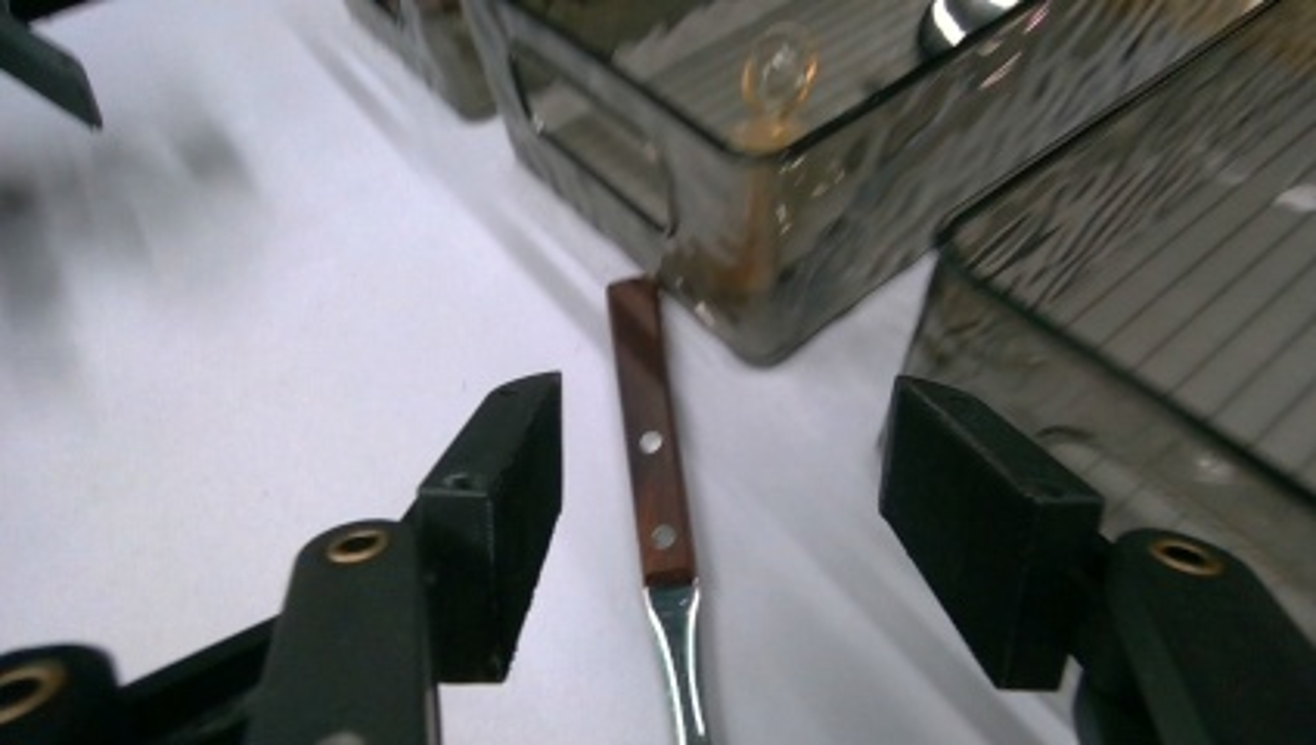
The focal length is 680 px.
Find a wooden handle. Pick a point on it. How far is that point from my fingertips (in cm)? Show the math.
Where the fingertips would meet: pixel (710, 412), depth ≈ 11.2 cm
Wooden handle: pixel (665, 535), depth ≈ 16.4 cm
Ahead = object depth - fingertip depth = 16.4 - 11.2 = 5.2 cm
Right of the fingertips ≈ -0.7 cm
Down from the fingertips ≈ 3.3 cm
Total distance = √(ahead² + right² + down²) = √(5.2² + (-0.7)² + 3.3²) = 6.2 cm
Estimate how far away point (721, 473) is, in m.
0.18
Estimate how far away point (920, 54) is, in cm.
26.9
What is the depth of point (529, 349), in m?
0.21
